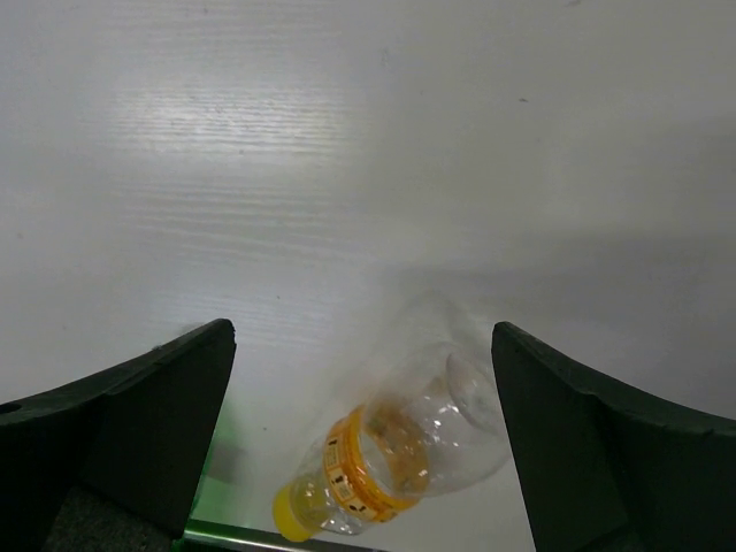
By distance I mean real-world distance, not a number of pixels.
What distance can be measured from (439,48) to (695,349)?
7.68 inches

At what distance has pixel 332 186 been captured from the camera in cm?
23.3

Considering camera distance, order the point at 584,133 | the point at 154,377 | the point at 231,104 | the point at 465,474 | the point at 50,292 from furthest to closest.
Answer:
the point at 50,292 > the point at 465,474 > the point at 231,104 > the point at 584,133 > the point at 154,377

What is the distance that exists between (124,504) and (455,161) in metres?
0.188

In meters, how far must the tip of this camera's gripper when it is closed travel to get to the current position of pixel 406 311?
0.098

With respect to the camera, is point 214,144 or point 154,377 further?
point 214,144

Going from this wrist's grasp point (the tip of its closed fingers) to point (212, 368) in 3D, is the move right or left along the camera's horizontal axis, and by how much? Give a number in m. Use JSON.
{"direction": "left", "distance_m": 0.042}

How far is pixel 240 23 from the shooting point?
8.62 inches

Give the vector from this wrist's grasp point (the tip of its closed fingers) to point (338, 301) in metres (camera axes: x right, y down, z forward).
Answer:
(-0.016, -0.003, 0.101)

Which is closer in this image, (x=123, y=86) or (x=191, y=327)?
(x=123, y=86)

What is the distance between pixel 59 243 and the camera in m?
0.269

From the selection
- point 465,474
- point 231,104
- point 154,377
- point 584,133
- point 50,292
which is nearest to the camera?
point 154,377

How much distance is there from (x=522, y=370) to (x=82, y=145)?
0.856 feet

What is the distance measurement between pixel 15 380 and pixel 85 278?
0.335ft

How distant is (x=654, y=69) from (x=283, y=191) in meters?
0.183

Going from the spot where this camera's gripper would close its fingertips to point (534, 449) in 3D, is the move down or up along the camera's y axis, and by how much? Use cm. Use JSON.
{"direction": "down", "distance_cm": 2.3}

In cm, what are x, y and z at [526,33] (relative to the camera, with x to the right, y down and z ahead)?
(6.6, -10.7, 20.1)

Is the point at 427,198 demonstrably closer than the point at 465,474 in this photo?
Yes

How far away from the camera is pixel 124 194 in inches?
9.97

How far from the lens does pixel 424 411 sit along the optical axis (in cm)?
24.5

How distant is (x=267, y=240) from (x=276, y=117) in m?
0.065

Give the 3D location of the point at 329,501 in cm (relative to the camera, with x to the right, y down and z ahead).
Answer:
(-2.5, 11.8, 23.2)

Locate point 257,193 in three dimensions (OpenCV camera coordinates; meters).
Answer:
(-0.065, -0.042, 0.241)

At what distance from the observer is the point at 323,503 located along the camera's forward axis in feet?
0.765

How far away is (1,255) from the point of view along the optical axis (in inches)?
10.96

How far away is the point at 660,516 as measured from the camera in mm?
62

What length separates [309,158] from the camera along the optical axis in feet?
0.758
